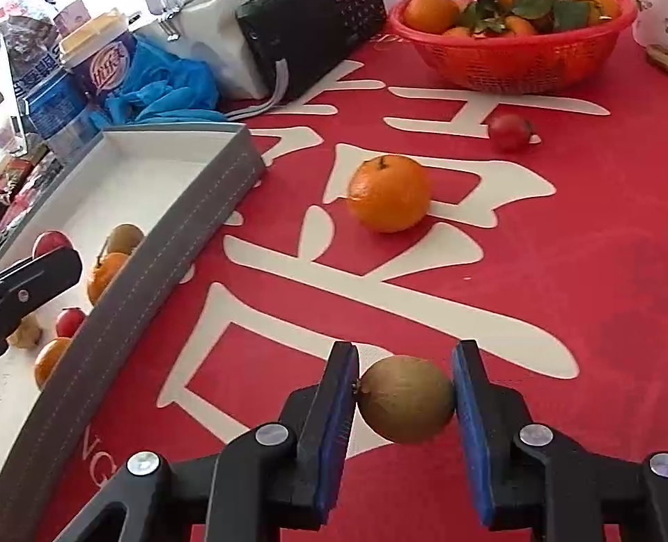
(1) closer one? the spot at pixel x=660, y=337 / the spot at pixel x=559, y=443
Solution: The spot at pixel x=559, y=443
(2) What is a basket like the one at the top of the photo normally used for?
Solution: It is normally used for holding or draining food such as fruit and vegetables.
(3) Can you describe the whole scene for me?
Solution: A black gripper is at work over a red cloth printed with large pale characters, with fruit set out around it. On the left is a shallow box with a grey rim holding several small round items, and at the top is a red basket of orange fruit. Blue plastic material, tubs and other clutter sit in the upper left corner.
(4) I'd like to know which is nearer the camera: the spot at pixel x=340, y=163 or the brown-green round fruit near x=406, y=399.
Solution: The brown-green round fruit near x=406, y=399
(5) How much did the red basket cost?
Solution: The photo doesn't show a price for the basket, so I can't tell.
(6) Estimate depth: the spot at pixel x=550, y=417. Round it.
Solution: Around 12 cm
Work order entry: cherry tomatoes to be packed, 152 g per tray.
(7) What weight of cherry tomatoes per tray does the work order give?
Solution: The work order gives 152 g of cherry tomatoes per tray.
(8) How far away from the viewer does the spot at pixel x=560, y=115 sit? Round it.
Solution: Around 21 cm
